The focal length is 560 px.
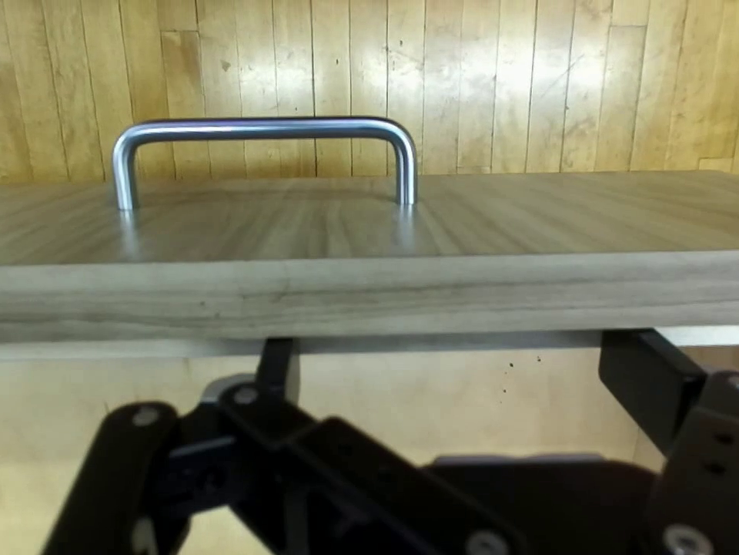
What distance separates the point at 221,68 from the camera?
0.868 meters

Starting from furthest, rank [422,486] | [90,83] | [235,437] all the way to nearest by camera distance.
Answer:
[90,83]
[235,437]
[422,486]

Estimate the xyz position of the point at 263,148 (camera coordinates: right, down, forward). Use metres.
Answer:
(-0.173, -0.210, 0.907)

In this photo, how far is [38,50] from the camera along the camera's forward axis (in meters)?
0.843

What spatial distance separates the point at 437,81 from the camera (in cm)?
89.6

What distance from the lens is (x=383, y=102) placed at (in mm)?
900

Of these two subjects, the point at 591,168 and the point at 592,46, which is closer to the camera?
the point at 592,46

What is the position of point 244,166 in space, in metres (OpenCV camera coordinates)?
(-0.206, -0.182, 0.915)

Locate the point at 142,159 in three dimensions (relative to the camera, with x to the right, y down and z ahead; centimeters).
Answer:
(-37.0, -19.2, 90.1)

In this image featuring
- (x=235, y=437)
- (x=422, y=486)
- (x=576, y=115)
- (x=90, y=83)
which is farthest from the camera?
(x=576, y=115)

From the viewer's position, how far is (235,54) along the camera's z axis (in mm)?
864

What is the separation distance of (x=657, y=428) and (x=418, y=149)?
826 millimetres

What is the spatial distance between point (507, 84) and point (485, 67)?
46 millimetres

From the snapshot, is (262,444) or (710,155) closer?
(262,444)

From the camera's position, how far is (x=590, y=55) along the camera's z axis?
899 millimetres

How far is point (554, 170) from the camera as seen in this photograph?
95.2cm

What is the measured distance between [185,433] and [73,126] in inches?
36.60

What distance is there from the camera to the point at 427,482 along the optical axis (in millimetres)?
81

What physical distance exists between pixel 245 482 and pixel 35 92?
3.152ft

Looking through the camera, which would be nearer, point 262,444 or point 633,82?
point 262,444

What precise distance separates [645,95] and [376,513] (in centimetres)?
101.0

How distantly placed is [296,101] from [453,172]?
0.926ft

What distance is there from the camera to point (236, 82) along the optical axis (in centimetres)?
87.6
